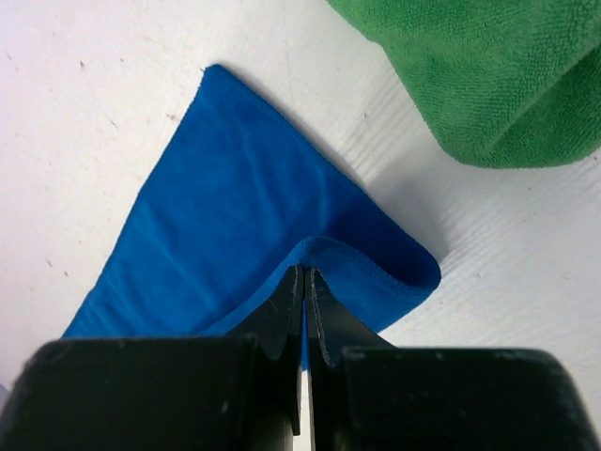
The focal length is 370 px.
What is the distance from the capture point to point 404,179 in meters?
0.188

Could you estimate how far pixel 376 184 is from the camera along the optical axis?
0.644ft

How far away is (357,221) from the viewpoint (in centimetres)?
20.6

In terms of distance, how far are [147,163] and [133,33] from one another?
8.4 centimetres

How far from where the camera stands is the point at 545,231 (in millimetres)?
170

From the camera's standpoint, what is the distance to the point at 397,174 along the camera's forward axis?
0.188 meters

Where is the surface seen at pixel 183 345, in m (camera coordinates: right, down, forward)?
(-0.011, 0.010, 0.034)

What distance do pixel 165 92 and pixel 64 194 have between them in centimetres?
17.7

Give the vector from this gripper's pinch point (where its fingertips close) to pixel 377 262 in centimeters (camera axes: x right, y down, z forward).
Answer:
(4.1, 0.0, 6.1)

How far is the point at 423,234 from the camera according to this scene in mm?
197

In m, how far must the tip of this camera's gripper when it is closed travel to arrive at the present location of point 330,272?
0.044

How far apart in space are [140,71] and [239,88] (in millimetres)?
78

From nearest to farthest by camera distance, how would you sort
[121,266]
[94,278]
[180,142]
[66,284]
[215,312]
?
[180,142] → [215,312] → [121,266] → [94,278] → [66,284]

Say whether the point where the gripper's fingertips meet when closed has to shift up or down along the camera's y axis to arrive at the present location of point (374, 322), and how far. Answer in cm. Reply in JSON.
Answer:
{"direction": "down", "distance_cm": 3.5}

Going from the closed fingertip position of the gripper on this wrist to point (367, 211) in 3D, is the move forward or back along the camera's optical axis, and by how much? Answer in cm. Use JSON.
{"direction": "forward", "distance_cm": 5.2}

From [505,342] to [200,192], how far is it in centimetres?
21.1

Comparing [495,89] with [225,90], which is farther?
[225,90]

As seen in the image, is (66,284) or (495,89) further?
(66,284)

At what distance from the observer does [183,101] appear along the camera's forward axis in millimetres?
228

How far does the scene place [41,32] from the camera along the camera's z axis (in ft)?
0.839

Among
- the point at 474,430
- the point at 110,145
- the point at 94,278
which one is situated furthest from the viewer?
the point at 94,278

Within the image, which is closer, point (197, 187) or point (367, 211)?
point (367, 211)

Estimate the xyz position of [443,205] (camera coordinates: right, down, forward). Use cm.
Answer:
(6.8, -1.3, 18.5)

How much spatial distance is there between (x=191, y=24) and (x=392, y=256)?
0.170m

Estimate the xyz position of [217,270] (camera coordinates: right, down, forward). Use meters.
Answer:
(-0.069, 0.030, 0.283)

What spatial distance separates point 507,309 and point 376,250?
0.248 ft

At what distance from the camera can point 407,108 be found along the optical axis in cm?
17.2
